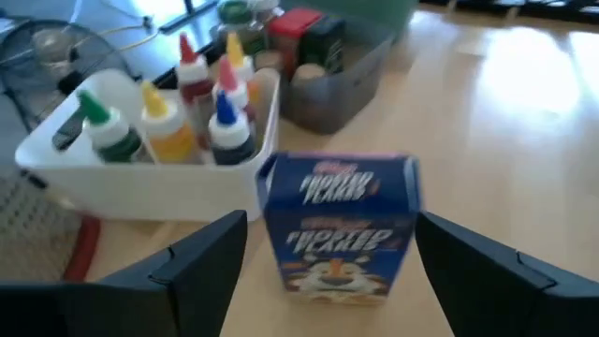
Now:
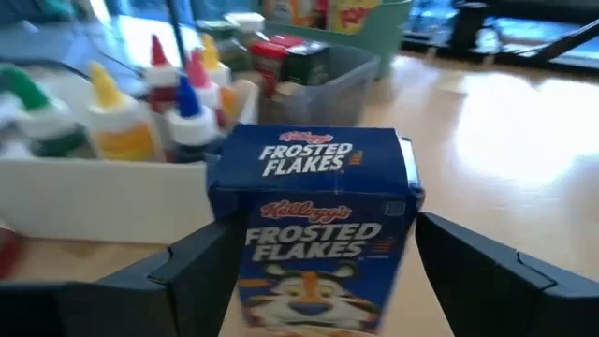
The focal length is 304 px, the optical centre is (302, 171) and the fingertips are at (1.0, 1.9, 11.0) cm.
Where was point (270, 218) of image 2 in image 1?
[308, 225]
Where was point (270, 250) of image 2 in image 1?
[307, 245]
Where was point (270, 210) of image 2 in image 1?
[309, 221]
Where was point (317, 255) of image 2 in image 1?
[343, 248]
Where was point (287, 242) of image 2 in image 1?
[320, 240]
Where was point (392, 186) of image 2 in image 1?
[399, 210]
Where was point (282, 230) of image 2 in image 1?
[317, 233]
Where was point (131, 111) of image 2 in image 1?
[176, 118]
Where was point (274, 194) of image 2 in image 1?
[312, 212]
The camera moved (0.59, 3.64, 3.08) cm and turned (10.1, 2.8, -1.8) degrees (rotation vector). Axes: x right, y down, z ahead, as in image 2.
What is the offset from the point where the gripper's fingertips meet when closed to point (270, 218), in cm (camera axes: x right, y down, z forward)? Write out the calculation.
In image 1: (308, 225)
Lens distortion: small
With the camera's turn undone = (308, 225) rotated by (-10.1, -2.8, 1.8) degrees = (290, 283)
Parallax in y = 283 - 218 = 65 px
Pixels from centre = 283 - 171 = 112 px
Depth = (focal length × move down - pixels from centre × move ahead) / parallax = (304 × 3.64 - 112 × 3.08) / 65 = (1106.56 - 344.96) / 65 = 761.6 / 65 = 11.7 cm
Right of the camera = (x - centre x) × depth / focal length = (270 - 302) × 11.7 / 304 = -1.2 cm
Down from the camera = (y - centre y) × depth / focal length = (218 - 171) × 11.7 / 304 = 1.8 cm
Offset = (right, down, depth) - fingertips = (-1.2, 1.8, 11.7) - (1.0, 1.9, 11.0) = (-2.2, -0.1, 0.7) cm
Would closing now pinch that exact spot? maybe
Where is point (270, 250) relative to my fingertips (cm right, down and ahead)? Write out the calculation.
In image 1: (307, 245)
Lens distortion: small
With the camera's turn undone = (307, 245) rotated by (-10.1, -2.8, 1.8) degrees = (289, 305)
Parallax in y = 305 - 250 = 55 px
Pixels from centre = 305 - 171 = 134 px
Depth = (focal length × move down - pixels from centre × move ahead) / parallax = (304 × 3.64 - 134 × 3.08) / 55 = (1106.56 - 412.72) / 55 = 693.84 / 55 = 12.6 cm
Right of the camera = (x - centre x) × depth / focal length = (270 - 302) × 12.6 / 304 = -1.3 cm
Down from the camera = (y - centre y) × depth / focal length = (250 - 171) × 12.6 / 304 = 3.3 cm
Offset = (right, down, depth) - fingertips = (-1.3, 3.3, 12.6) - (1.0, 1.9, 11.0) = (-2.3, 1.4, 1.6) cm
Would closing now pinch that exact spot? no
